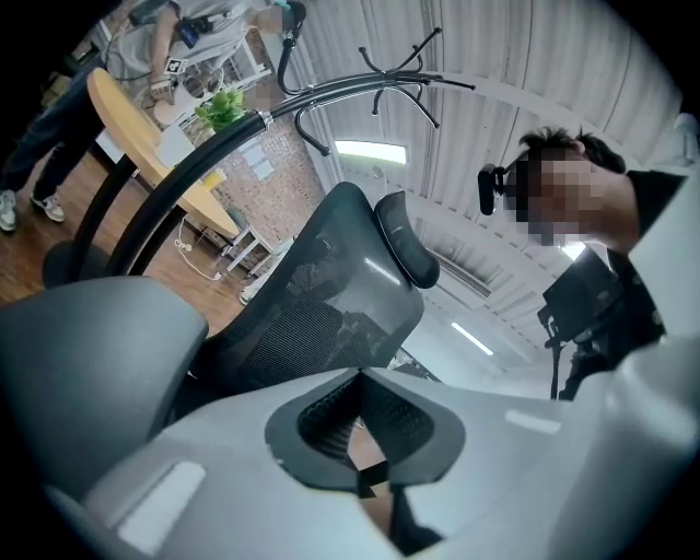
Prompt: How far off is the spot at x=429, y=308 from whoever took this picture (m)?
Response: 4.111 m from the camera.

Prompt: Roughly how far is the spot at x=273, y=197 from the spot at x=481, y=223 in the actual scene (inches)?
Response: Looks like 131.6 in.

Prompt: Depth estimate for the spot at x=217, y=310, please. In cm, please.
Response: Somewhere near 124.0 cm.

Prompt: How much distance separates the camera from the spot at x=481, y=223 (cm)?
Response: Approximately 186.7 cm.

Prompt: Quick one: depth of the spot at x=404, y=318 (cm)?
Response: Roughly 53.1 cm.

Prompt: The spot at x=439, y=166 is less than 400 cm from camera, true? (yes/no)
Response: Yes.

